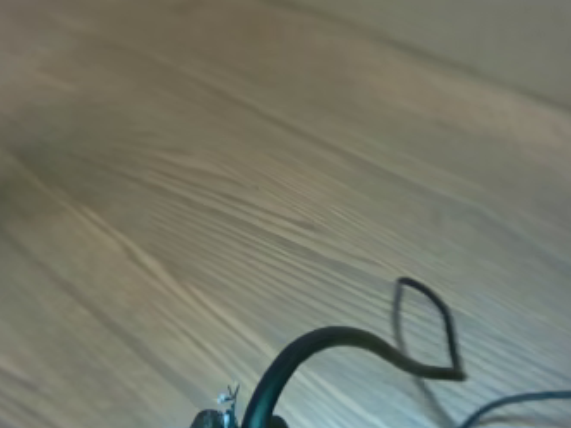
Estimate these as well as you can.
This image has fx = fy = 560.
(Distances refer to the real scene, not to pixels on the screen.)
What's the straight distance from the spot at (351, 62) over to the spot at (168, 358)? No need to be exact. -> 40 cm
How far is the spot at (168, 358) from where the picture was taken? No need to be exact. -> 50 cm
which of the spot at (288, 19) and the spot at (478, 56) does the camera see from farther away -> the spot at (288, 19)
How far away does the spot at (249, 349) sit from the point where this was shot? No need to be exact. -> 50 cm
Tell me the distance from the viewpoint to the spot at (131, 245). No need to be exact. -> 57 cm
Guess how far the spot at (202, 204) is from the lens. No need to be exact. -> 59 cm
